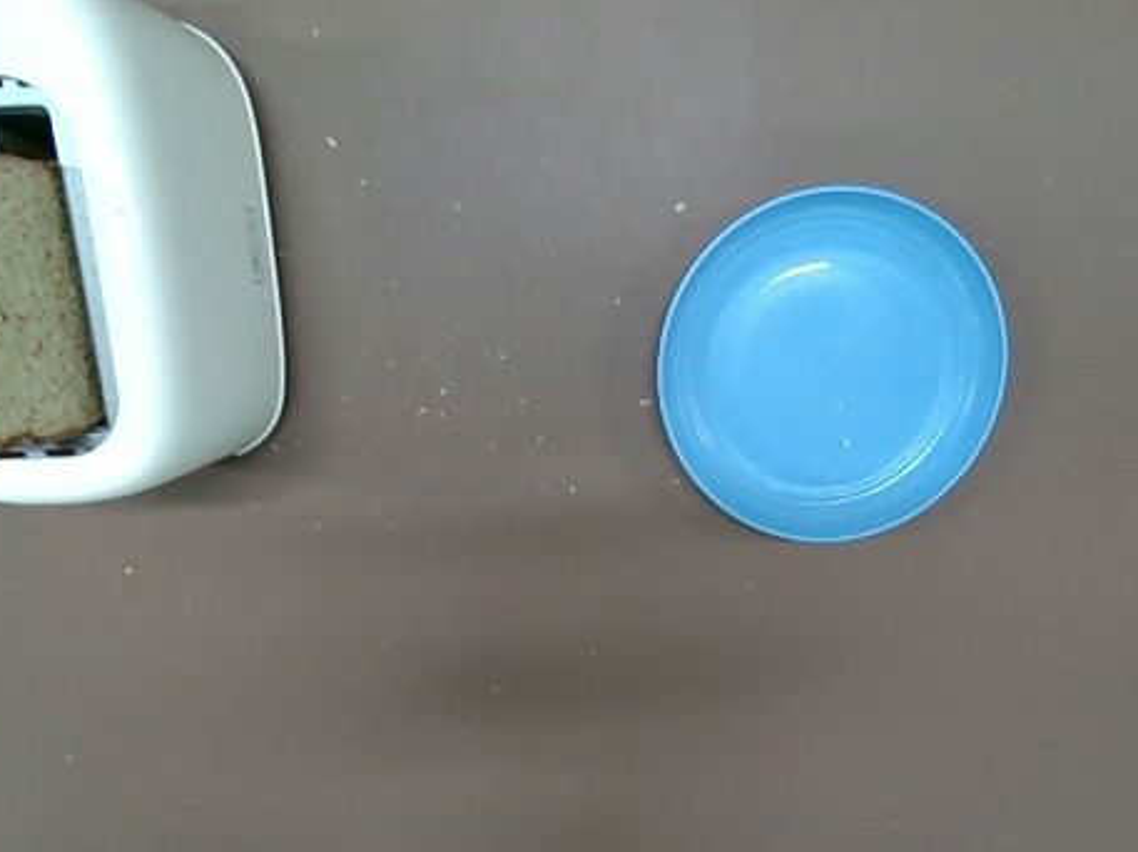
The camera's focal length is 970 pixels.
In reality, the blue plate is 8 inches wide.
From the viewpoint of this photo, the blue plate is 22 inches away.
